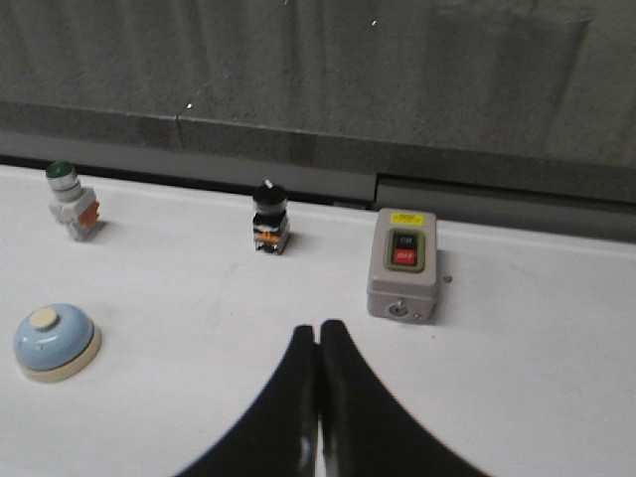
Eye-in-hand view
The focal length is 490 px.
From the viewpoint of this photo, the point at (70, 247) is fifty-one centimetres away.
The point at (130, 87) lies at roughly fifty-nine centimetres from the camera.
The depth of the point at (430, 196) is fifty-five centimetres.
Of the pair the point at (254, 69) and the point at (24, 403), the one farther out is the point at (254, 69).
